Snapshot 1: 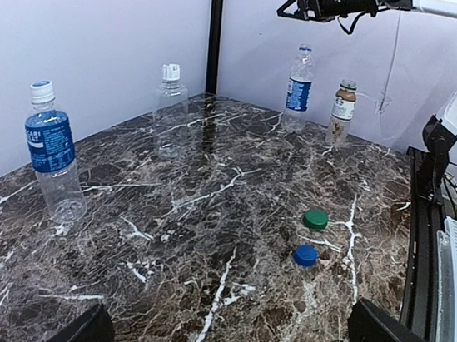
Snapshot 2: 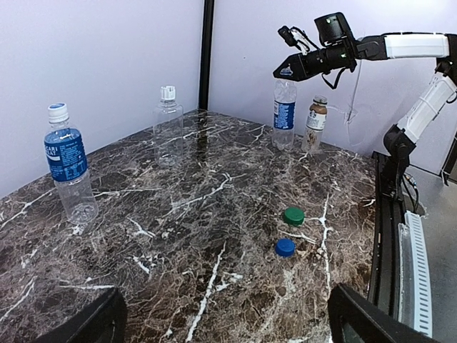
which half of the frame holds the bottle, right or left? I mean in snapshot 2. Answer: Left
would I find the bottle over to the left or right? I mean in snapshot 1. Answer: Left
